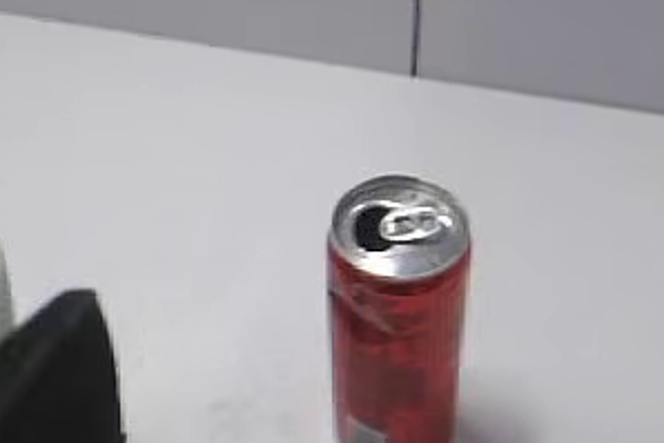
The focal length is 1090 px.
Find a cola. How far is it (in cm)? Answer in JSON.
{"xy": [397, 359], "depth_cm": 41.6}
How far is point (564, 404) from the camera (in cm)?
51.1
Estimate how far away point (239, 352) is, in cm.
52.7
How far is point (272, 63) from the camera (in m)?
0.689
